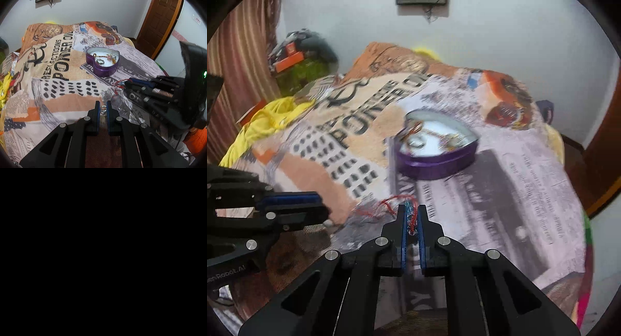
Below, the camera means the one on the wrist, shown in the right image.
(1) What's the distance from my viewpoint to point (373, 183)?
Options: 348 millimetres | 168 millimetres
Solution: 168 millimetres
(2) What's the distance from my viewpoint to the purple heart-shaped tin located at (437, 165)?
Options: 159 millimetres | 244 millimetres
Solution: 159 millimetres
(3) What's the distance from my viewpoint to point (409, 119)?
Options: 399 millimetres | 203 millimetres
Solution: 203 millimetres
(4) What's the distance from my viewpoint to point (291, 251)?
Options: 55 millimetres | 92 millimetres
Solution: 92 millimetres
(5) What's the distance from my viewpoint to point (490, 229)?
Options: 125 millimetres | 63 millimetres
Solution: 125 millimetres
